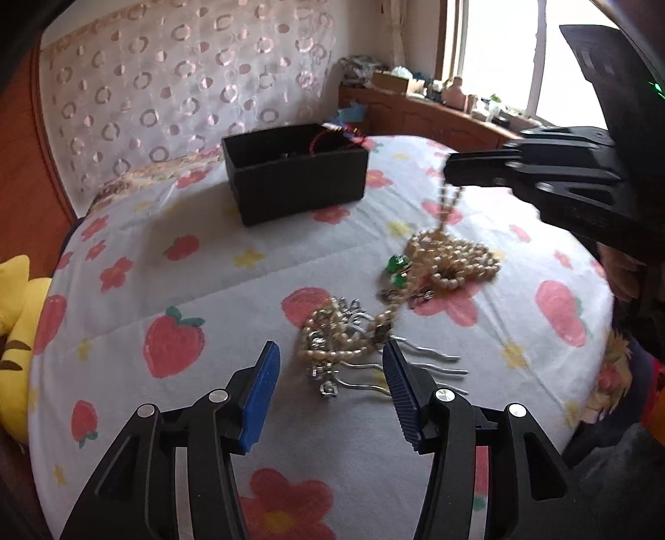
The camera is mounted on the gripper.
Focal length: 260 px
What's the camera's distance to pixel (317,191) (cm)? 22.8 cm.
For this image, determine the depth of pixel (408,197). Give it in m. 0.268 m.
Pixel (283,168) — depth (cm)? 19.5 cm.
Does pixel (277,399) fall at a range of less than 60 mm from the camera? No.
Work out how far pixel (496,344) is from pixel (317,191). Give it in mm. 198 mm.
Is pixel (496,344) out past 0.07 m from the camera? Yes.
